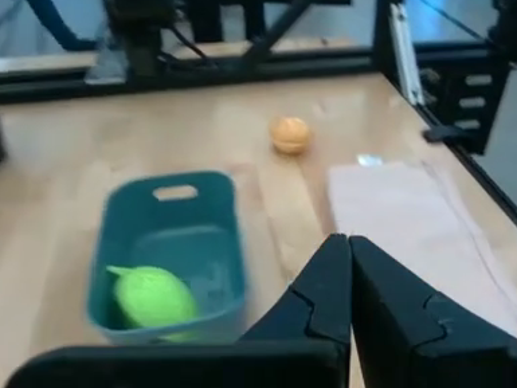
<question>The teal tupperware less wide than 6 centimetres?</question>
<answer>No.</answer>
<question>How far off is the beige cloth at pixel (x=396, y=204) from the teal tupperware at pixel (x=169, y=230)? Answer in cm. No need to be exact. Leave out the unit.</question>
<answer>22</answer>
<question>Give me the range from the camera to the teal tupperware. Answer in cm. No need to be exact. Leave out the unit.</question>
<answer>40</answer>
